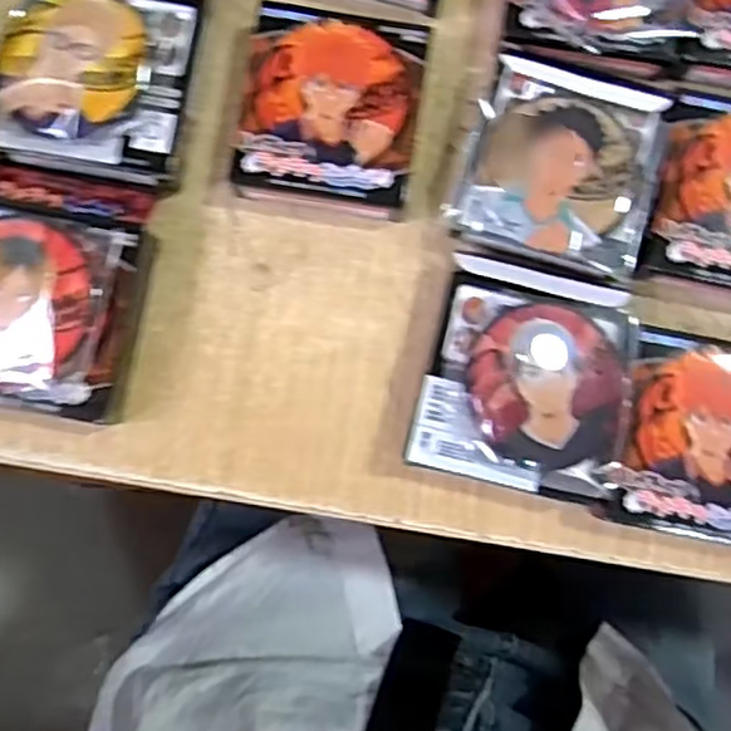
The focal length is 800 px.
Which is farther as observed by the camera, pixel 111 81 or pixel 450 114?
pixel 450 114

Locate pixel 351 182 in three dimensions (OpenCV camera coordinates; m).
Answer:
(-0.005, -0.066, 0.283)

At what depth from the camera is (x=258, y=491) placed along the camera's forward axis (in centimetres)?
29.8

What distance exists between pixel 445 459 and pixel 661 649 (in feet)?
1.088

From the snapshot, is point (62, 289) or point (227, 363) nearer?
point (62, 289)

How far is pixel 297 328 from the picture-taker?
301 mm

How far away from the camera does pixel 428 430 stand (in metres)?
0.277

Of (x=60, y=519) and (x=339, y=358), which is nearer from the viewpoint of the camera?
(x=339, y=358)

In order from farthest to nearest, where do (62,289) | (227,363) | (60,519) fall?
(60,519) → (227,363) → (62,289)

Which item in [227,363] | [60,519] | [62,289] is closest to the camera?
[62,289]

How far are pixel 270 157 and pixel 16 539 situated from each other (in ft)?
2.964

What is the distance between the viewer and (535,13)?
0.285 m

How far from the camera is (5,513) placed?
1034mm

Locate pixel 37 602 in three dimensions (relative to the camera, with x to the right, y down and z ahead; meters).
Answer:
(-0.412, 0.296, 1.038)

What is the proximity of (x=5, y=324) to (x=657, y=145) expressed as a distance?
23.6 centimetres

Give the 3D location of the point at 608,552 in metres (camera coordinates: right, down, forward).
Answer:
(0.089, 0.068, 0.294)

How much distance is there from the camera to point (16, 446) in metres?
0.297

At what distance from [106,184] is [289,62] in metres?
0.080

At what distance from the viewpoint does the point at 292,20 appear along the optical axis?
28.7cm

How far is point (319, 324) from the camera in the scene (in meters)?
0.302

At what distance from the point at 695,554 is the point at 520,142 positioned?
0.163 metres

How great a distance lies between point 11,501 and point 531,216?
94.1cm

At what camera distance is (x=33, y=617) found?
103.7cm
